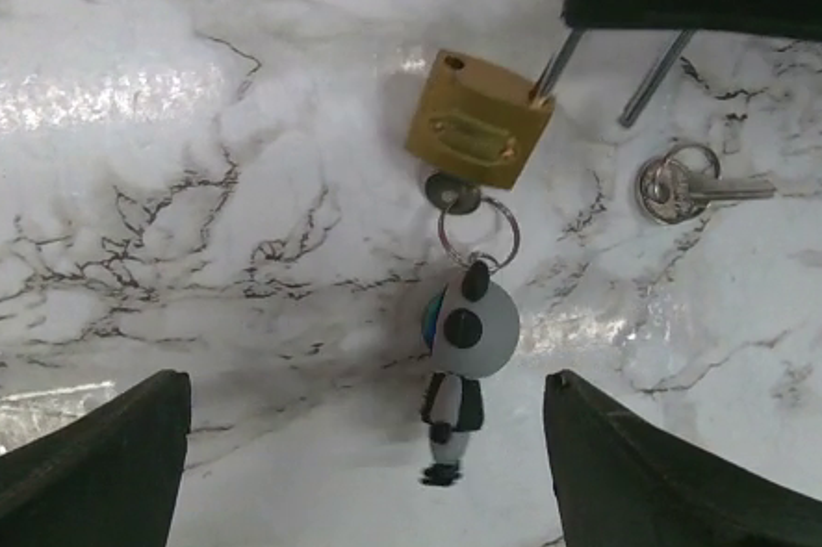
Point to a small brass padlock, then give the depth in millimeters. (477, 123), 177 mm
